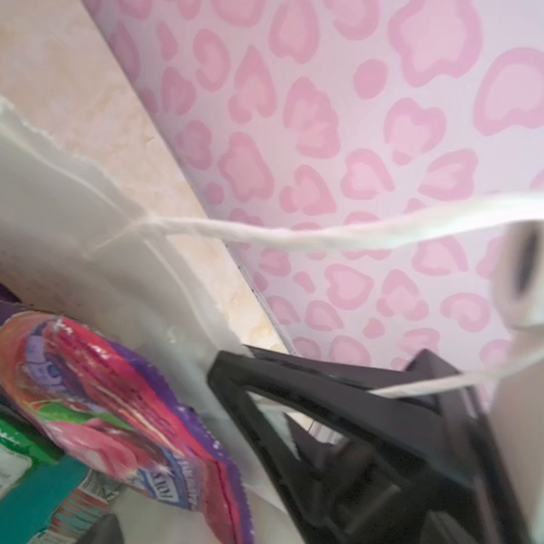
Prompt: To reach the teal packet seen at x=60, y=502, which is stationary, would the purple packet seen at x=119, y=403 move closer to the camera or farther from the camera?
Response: Farther

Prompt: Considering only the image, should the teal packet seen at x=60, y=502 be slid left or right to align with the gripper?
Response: Right

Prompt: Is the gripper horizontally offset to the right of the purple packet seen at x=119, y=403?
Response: Yes

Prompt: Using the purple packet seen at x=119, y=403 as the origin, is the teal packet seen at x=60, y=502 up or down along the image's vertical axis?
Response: Down

